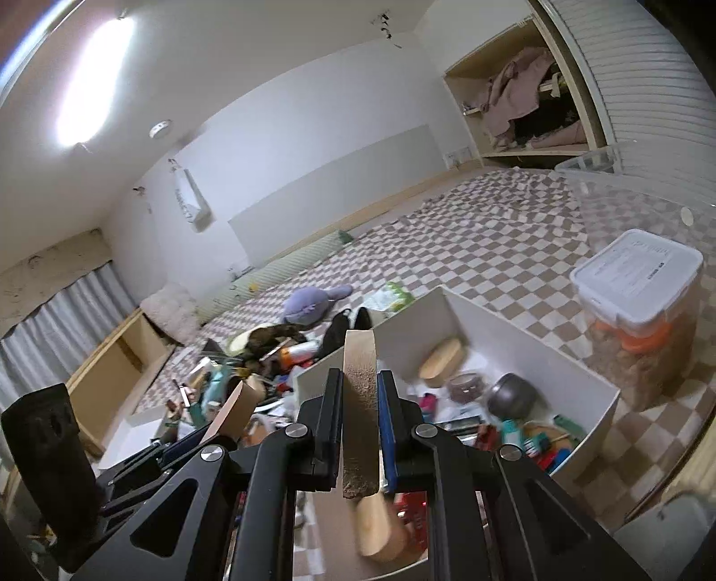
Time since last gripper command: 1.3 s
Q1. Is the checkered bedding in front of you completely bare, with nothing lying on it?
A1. No, it isn't.

Q2. Give the depth of the point at (496, 334) relative to the camera. (in cm)
A2. 30.8

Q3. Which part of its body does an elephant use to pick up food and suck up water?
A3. Its trunk

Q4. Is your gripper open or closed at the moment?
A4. Closed on a wooden block

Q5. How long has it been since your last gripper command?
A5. 1.3 s

Q6. how far away is the point at (496, 334) from the spot at pixel (359, 402)
(in cm)
A6. 25.5

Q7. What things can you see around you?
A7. I can see a wooden block in my gripper, a white box of assorted small items, a clear lidded container, a purple plush toy, a pile of mixed objects, checkered bedding, shelves with clothes, and a bright ceiling light.

Q8. Does the spot at pixel (359, 402) sit beyond the 9 centimetres mark from the camera? Reply YES or NO.
A8. YES

